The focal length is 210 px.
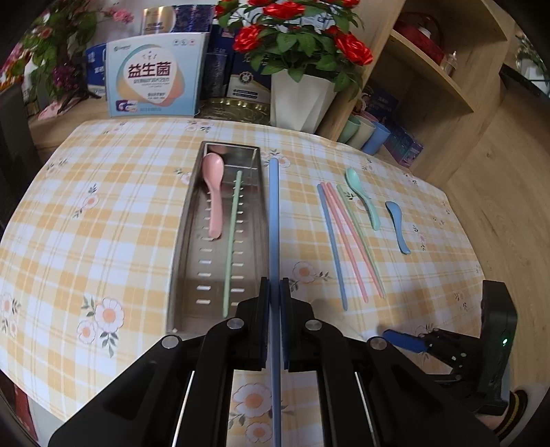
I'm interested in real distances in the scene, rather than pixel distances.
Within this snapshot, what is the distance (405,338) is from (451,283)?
0.29 metres

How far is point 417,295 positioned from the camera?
0.956 ft

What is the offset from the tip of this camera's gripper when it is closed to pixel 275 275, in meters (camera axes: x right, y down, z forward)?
(0.001, -0.007, -0.006)

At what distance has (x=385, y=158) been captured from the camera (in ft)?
2.16

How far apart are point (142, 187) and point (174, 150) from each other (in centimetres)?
10.6

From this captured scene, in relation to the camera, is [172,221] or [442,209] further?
[442,209]

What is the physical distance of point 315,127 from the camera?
48.8 cm

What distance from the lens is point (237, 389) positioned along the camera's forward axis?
0.16 meters

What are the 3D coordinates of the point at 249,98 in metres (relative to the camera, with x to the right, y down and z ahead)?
(-0.082, -0.442, 0.620)

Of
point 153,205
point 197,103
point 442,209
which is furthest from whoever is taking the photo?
point 442,209

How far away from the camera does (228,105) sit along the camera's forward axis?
1.855ft

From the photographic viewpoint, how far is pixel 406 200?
0.47m

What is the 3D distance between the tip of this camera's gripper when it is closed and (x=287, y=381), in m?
0.13

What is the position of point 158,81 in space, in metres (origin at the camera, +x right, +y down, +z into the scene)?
(-0.291, -0.371, 0.378)

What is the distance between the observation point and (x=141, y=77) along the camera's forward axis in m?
0.35

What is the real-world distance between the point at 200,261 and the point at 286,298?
0.531 feet

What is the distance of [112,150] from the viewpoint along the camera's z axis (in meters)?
0.30

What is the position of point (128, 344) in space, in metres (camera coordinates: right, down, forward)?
(-0.147, 0.117, 0.152)

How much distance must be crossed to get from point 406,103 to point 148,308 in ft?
3.44

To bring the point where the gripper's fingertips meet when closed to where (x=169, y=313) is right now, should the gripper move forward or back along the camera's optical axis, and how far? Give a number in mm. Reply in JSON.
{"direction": "forward", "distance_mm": 23}

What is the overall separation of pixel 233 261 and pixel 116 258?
0.484 feet

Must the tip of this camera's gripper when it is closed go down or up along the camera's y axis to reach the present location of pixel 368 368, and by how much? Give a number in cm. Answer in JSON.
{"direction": "down", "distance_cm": 1.7}

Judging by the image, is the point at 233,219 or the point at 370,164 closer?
the point at 233,219

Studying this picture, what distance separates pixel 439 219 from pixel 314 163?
0.43 metres

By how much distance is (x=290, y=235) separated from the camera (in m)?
0.29

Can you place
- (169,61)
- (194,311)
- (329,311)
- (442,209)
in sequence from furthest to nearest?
(442,209) > (169,61) > (329,311) > (194,311)

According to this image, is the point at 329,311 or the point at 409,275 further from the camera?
the point at 409,275
